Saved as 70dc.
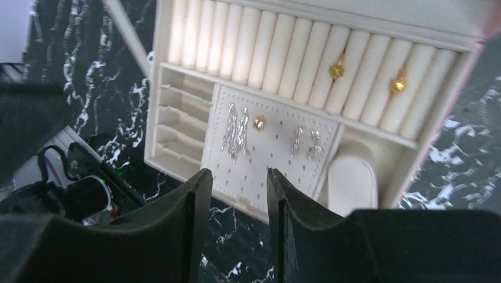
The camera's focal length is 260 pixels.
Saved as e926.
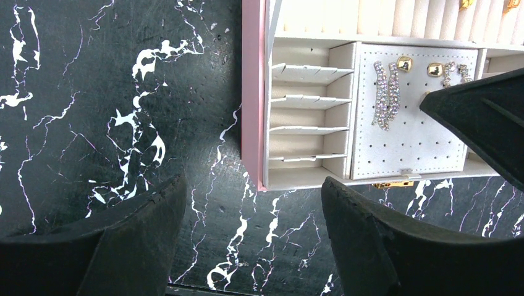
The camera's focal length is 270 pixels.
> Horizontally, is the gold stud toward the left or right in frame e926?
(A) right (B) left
(A)
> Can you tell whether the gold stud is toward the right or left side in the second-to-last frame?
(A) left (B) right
(B)
